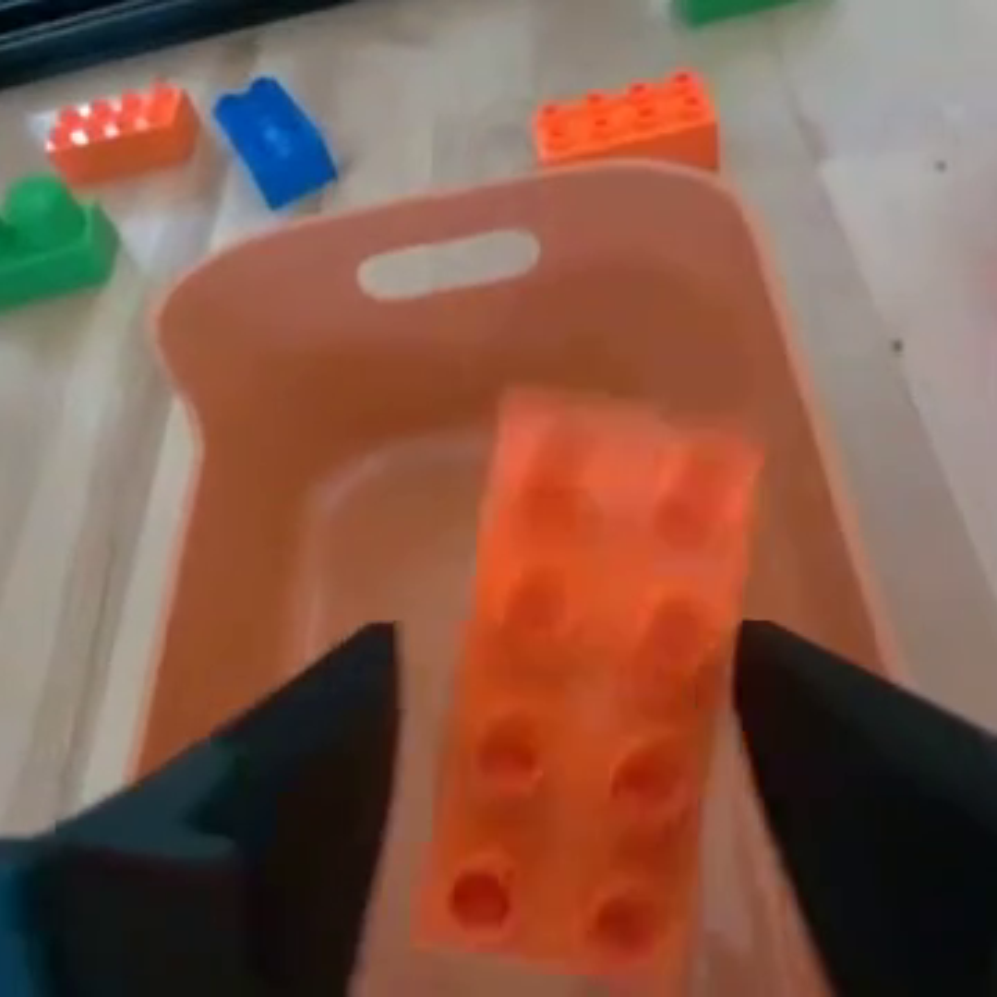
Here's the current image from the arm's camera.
From the camera's view, which side of the orange studded block located at [591, 688] should you push, right or left, to slide it toward the green two-stud block located at [29, 253]? Answer: right
Of the two upright gridlines in a rule-of-thirds overlay, which one, left or right, is more distant from the green two-stud block located at [29, 253]? Answer: right
If a robot sorting these two by position mixed up its rule and ordered them right-to-left instead of left-to-right, which comes first, the orange studded block located at [591, 688] or the blue block located at [270, 128]? Answer: the orange studded block
Stretching a string straight from the camera to each, which of the green two-stud block located at [29, 253] or the orange studded block located at [591, 688] needs more string? Answer: the green two-stud block
Making a collage where they overlap and the real depth order is kept, which of the orange studded block located at [591, 688] or the green two-stud block located at [29, 253] goes behind? Answer: the green two-stud block
